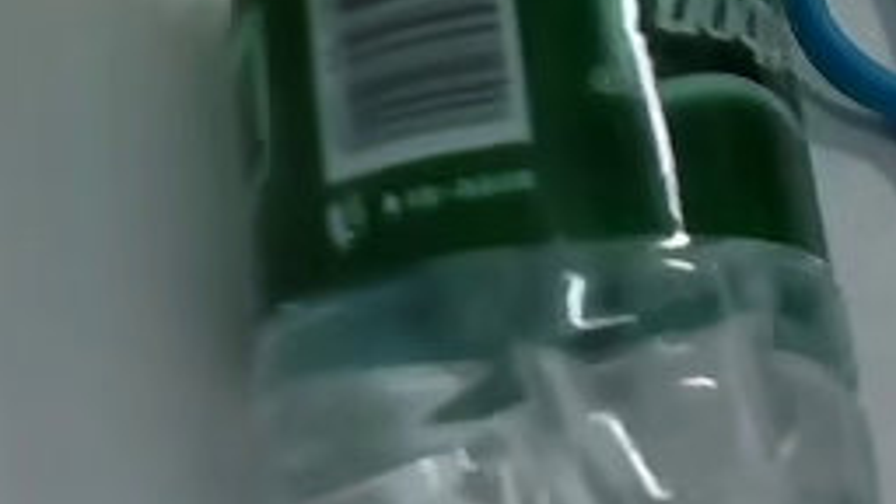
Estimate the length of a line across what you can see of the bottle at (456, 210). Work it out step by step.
Physical span ≈ 5.1 cm
Edges: (255, 220), (814, 195)
Span in pixels = √((814 − 255)² + (220 − 195)²) = 560 px
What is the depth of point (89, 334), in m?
0.246
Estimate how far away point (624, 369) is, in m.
0.179
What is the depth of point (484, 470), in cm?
17.7
